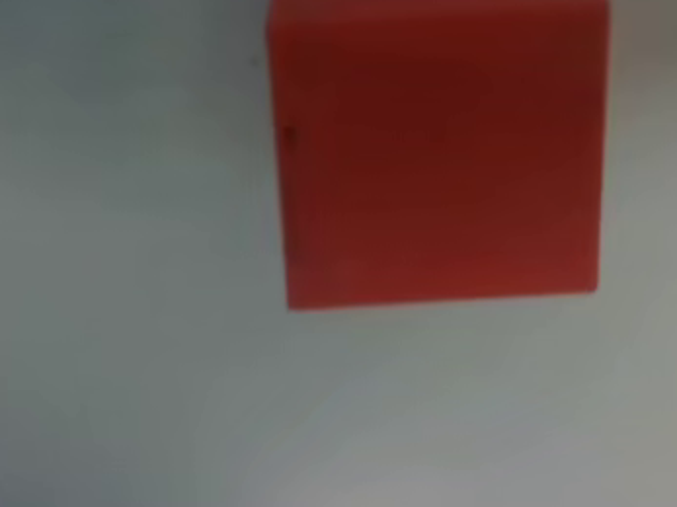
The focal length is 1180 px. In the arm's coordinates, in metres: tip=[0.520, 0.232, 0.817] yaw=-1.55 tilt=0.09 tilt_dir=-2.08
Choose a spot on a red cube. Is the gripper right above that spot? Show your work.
Red cube: at (439, 41)
Spot straight below the gripper: (369, 236)
Error right in the picture ≈ 0.009 m
Error up in the picture ≈ 0.026 m
Picture right, in the arm's axes = (cos(yaw), sin(yaw)) = (cos(-1.55), sin(-1.55)) = (0.021, -1.000)
Picture up, in the arm's axes = (-sin(yaw), cos(yaw)) = (1.000, 0.021)
Move = error right × picture right + error up × picture up = 0.009 × (0.021, -1.000) + 0.026 × (1.000, 0.021) = (0.026, -0.008) m
Target = tip + move = (0.520, 0.232) + (0.026, -0.008) = (0.546, 0.224) m
Distance to move = √(0.026² + (-0.008)²) = 0.027 m
Lined up (within 0.02 m)? 0.027 ≥ 0.02, so no
